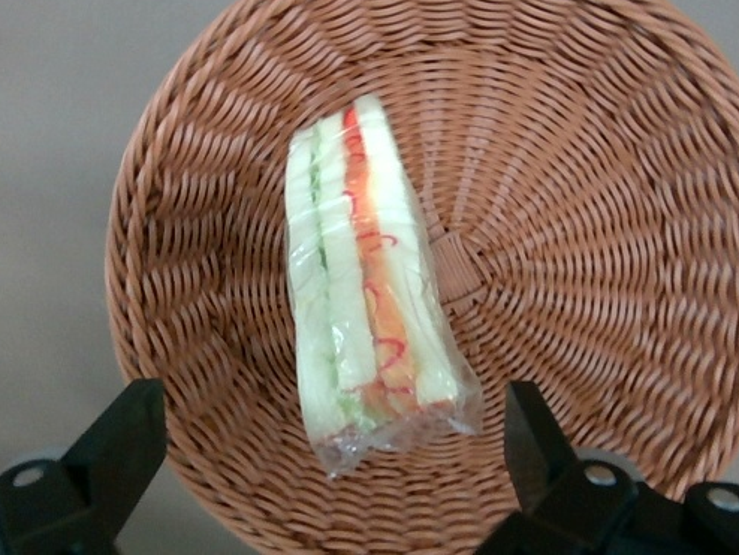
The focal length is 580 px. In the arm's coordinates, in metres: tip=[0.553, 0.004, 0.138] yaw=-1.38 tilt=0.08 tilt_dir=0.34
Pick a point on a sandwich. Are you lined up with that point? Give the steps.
Sandwich: at (367, 286)
Where the gripper would land: (344, 364)
Gap right in the picture ~ 0.007 m
Gap up in the picture ~ 0.021 m
Picture right, in the arm's axes = (cos(yaw), sin(yaw)) = (cos(-1.38), sin(-1.38)) = (0.190, -0.982)
Picture up, in the arm's axes = (-sin(yaw), cos(yaw)) = (0.982, 0.190)
Move = gap right * picture right + gap up * picture up = 0.007 * (0.190, -0.982) + 0.021 * (0.982, 0.190) = (0.022, -0.003) m
Goal = tip + move = (0.553, 0.004) + (0.022, -0.003) = (0.575, 0.001) m
Length of the move = sqrt(0.022**2 + (-0.003)**2) = 0.022 m
Lined up (within 0.02 m)? 0.022 >= 0.02, so no
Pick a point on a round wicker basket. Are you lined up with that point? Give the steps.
Round wicker basket: at (618, 136)
Where the gripper would land: (344, 364)
Gap right in the picture ~ 0.127 m
Gap up in the picture ~ 0.074 m
Picture right, in the arm's axes = (cos(yaw), sin(yaw)) = (cos(-1.38), sin(-1.38)) = (0.190, -0.982)
Picture up, in the arm's axes = (-sin(yaw), cos(yaw)) = (0.982, 0.190)
Move = gap right * picture right + gap up * picture up = 0.127 * (0.190, -0.982) + 0.074 * (0.982, 0.190) = (0.097, -0.111) m
Goal = tip + move = (0.553, 0.004) + (0.097, -0.111) = (0.650, -0.107) m
Length of the move = sqrt(0.097**2 + (-0.111)**2) = 0.147 m
Lined up (within 0.02 m)? 0.147 >= 0.02, so no
